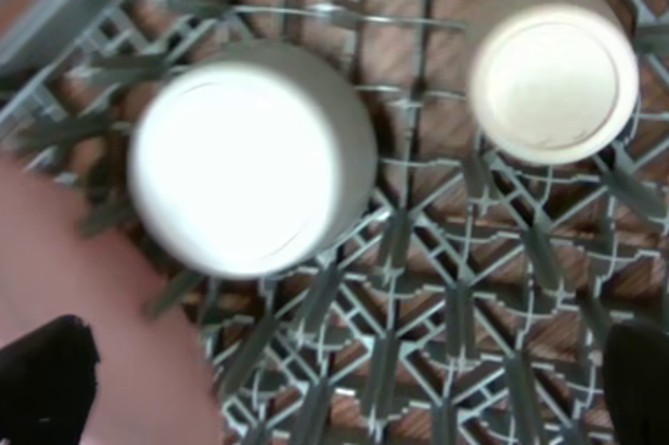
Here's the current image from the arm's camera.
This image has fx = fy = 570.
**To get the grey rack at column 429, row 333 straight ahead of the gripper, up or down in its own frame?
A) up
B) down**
B)

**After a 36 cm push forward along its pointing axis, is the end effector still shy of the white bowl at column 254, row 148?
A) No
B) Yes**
A)

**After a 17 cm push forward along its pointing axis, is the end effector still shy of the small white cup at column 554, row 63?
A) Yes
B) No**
B)

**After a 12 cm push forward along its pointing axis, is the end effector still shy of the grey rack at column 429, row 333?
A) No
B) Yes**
B)

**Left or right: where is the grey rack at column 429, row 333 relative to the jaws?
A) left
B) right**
B)

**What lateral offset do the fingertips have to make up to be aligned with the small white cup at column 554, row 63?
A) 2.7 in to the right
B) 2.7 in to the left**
A)

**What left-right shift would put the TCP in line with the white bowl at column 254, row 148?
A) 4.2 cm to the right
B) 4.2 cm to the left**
B)

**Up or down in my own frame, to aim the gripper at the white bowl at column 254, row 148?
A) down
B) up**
A)

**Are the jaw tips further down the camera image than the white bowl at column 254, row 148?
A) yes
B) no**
A)

